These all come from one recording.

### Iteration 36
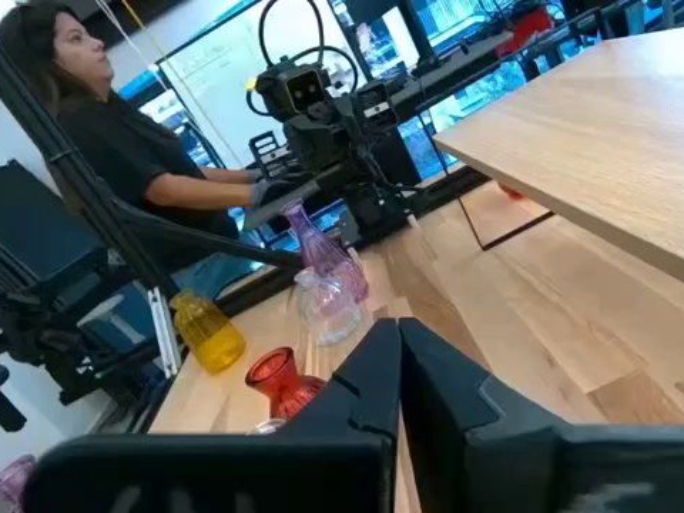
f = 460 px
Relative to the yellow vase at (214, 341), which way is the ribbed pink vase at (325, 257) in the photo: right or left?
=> right
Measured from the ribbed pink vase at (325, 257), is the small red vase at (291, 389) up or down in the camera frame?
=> down

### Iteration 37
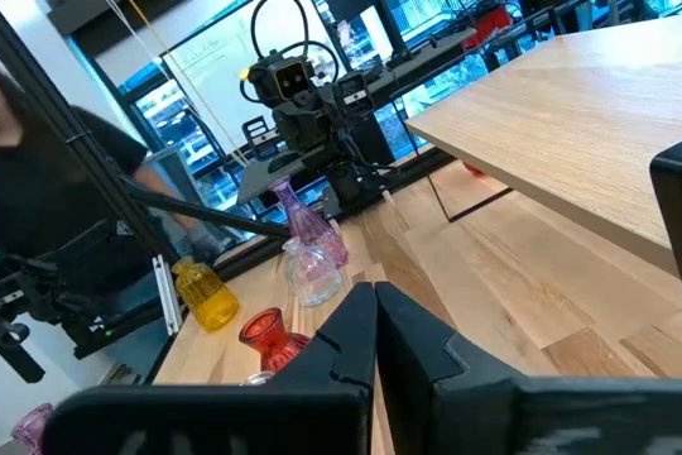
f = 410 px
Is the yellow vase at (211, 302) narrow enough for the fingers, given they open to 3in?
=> yes
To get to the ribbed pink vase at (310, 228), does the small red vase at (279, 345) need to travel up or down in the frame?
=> up
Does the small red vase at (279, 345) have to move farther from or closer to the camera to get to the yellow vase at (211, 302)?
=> farther
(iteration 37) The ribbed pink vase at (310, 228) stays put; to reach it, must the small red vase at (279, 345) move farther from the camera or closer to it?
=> farther
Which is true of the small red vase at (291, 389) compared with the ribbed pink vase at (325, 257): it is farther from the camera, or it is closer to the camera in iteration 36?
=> closer
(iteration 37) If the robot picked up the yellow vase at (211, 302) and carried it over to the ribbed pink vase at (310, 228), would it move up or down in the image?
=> up
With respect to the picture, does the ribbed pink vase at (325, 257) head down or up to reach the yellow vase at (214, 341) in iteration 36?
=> down
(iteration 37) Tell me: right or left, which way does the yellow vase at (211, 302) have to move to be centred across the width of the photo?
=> right
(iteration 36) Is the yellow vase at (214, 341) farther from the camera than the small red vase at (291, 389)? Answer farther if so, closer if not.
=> farther
